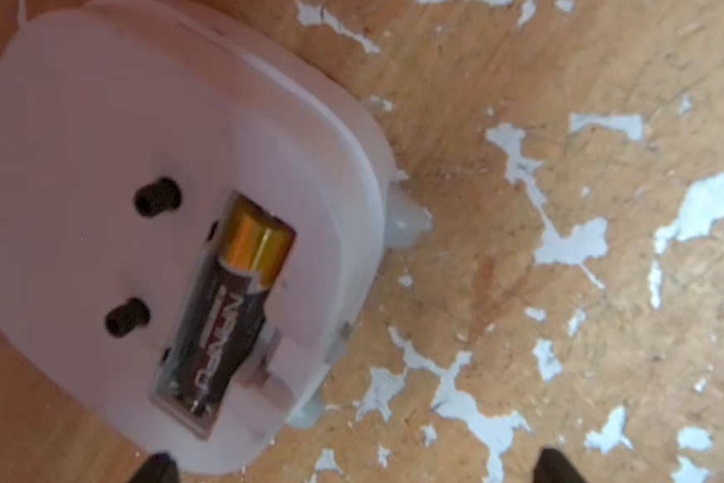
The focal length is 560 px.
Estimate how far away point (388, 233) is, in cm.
13.7
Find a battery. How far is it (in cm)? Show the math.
Location: (215, 341)
Edge pixels: (191, 303), (260, 332)
Apparent size = sqrt((260 - 191)**2 + (332 - 303)**2) = 75 px
Physical size ~ 1.6 cm
Depth = focal length * physical size / apparent size = 560 * 1.6 / 75 = 11.9 cm
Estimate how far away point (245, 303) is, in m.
0.11
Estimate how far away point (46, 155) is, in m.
0.12
